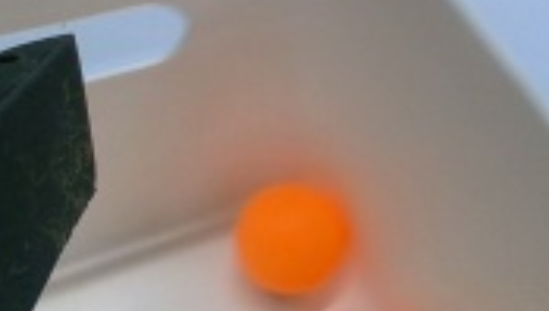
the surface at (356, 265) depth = 25.2cm
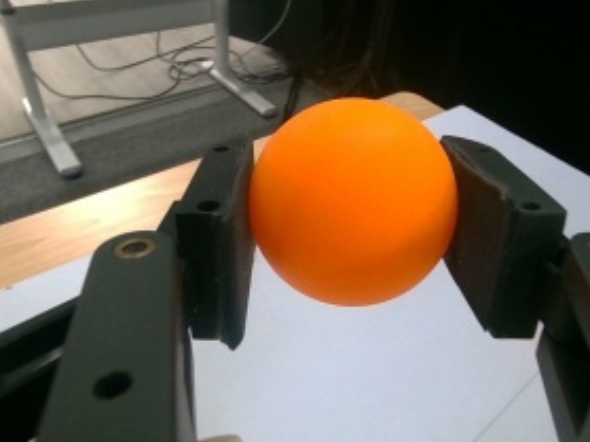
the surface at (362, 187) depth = 9.0cm
